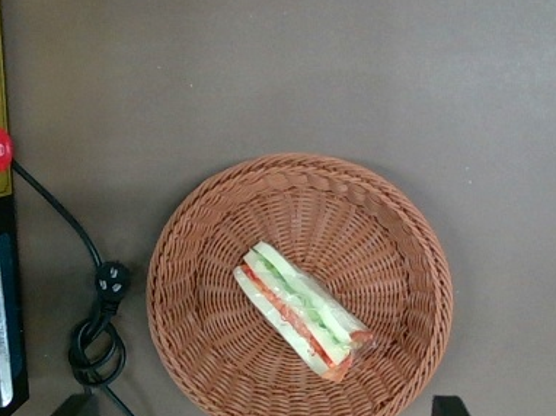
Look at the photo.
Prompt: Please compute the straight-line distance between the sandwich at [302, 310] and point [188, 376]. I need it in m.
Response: 0.153 m

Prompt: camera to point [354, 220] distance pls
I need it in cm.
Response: 55.4 cm

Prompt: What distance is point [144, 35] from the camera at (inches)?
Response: 22.1 in

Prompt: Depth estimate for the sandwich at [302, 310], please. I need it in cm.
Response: 49.5 cm

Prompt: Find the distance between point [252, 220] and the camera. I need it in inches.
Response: 22.3 in

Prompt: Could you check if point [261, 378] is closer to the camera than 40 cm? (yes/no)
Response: no

